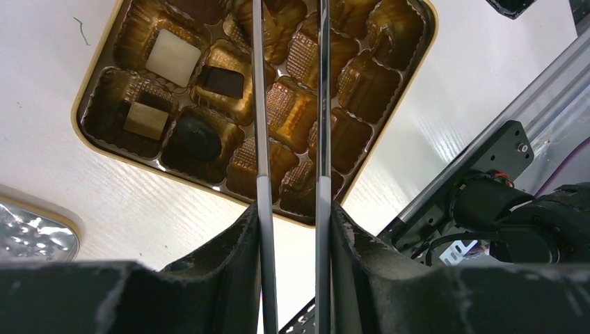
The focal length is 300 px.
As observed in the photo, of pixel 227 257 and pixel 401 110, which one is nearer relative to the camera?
pixel 227 257

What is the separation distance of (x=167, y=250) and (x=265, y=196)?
0.582 ft

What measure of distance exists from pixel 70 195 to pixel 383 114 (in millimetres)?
239

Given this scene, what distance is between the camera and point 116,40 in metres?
0.154

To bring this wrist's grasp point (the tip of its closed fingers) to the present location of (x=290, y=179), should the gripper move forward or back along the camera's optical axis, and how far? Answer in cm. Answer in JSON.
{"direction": "forward", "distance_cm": 7.9}

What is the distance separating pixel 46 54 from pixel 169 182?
0.113 m

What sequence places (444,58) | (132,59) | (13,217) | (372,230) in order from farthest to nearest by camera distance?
1. (372,230)
2. (444,58)
3. (13,217)
4. (132,59)

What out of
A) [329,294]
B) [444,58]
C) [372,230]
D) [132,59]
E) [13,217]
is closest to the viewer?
[329,294]

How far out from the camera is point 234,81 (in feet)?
0.652

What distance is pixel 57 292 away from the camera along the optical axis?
0.105 ft

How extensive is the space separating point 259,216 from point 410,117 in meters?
0.227

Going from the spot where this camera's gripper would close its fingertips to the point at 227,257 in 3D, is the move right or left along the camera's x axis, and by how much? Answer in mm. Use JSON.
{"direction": "left", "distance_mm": 17}

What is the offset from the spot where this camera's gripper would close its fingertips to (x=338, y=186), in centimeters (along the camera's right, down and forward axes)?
(3.2, -0.4, 8.5)

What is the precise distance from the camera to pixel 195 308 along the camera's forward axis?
1.96 inches

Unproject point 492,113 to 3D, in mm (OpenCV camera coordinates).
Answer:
(214, -60, 331)

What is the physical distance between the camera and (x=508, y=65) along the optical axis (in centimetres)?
31.5

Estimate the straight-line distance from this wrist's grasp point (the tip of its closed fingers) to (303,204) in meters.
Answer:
0.089

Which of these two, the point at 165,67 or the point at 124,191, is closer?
the point at 165,67

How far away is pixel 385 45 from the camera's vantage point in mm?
236

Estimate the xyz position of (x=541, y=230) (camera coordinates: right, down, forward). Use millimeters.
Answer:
(191, 49, 235)

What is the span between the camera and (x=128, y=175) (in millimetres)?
228

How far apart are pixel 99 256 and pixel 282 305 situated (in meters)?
0.181

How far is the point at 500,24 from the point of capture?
295 mm

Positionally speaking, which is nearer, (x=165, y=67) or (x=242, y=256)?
(x=242, y=256)

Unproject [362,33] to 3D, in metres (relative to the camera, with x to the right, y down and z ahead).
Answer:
(0.043, -0.092, 0.203)

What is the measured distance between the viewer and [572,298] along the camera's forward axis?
32 millimetres

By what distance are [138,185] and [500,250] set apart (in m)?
0.316
